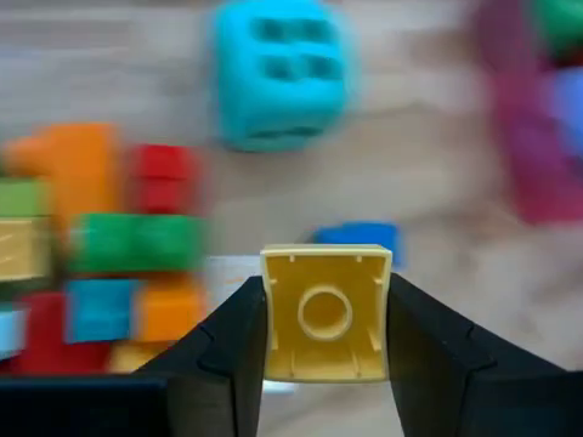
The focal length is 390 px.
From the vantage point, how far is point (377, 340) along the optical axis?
0.314 ft

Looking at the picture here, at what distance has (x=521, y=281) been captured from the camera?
0.369 metres

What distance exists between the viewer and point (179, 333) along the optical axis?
206 mm

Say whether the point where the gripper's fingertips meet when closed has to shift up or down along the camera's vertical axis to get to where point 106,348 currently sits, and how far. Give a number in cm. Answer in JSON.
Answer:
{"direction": "down", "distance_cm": 4.9}

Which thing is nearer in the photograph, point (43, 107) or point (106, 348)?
point (106, 348)

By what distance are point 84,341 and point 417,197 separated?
0.905 ft

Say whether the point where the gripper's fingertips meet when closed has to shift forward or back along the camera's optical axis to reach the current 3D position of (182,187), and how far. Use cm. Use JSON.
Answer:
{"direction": "forward", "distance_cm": 12.0}

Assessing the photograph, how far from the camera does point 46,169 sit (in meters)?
0.219

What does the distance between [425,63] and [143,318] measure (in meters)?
0.338

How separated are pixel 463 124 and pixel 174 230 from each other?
0.300m

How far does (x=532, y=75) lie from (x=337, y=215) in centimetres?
20.6

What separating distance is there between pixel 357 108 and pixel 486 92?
0.143m

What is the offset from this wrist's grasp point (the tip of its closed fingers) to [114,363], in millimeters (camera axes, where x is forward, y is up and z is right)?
(95, -56, -102)

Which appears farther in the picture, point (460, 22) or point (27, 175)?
point (460, 22)

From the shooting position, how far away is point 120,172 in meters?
0.227

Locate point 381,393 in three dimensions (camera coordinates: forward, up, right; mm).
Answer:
(305, -137, 70)

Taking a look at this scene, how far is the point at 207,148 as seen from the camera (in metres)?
0.297

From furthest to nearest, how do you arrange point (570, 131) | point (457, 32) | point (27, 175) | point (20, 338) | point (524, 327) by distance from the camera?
1. point (457, 32)
2. point (524, 327)
3. point (570, 131)
4. point (27, 175)
5. point (20, 338)

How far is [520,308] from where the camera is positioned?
362 mm

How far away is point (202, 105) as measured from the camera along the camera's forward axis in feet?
0.991

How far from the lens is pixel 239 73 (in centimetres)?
23.0

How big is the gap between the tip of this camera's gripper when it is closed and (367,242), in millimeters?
185

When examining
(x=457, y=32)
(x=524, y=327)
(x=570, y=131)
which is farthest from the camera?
(x=457, y=32)

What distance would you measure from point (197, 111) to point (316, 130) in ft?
0.308

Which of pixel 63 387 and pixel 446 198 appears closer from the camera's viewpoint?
pixel 63 387

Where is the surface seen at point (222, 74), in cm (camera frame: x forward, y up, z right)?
(23.9, 8.7, -4.2)

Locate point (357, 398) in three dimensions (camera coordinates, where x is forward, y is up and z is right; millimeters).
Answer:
(298, -138, 50)
